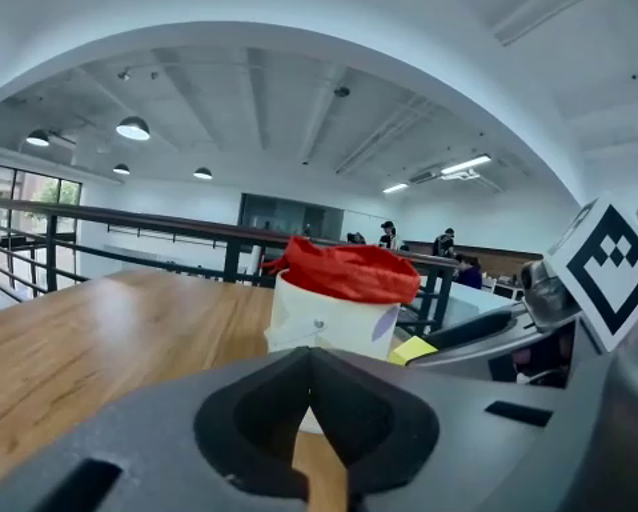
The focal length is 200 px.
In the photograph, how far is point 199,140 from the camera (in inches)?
199.72

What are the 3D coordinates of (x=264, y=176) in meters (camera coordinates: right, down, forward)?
(-1.726, -2.538, 5.981)

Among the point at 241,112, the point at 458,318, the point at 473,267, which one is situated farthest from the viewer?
the point at 241,112

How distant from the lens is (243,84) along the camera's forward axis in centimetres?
286.4

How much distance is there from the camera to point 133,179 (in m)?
4.873

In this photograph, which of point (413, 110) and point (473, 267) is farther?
point (413, 110)

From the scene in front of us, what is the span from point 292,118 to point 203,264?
5367 millimetres

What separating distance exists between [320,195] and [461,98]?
5.476 meters

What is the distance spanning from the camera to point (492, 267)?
13.400ft

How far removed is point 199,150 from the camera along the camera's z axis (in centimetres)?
541.2

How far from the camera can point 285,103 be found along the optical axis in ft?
11.847

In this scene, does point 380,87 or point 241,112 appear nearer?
point 380,87

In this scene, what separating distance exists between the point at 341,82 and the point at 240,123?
9.862ft

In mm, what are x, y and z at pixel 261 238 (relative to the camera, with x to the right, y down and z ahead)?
(-273, -86, 928)

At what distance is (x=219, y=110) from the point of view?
3.772m

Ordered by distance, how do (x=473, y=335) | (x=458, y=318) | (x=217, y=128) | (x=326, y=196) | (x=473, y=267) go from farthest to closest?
(x=326, y=196) > (x=217, y=128) > (x=473, y=267) > (x=458, y=318) > (x=473, y=335)

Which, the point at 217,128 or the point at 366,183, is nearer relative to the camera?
the point at 217,128

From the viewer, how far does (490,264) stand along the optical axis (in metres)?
4.122

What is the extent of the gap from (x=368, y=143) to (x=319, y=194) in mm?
2393

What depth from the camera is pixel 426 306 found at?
1.329 m

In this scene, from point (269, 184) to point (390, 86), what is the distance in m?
4.446

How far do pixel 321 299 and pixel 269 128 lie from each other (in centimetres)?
576.3

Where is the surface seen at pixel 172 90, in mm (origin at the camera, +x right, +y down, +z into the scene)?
(-2925, -3378, 2717)
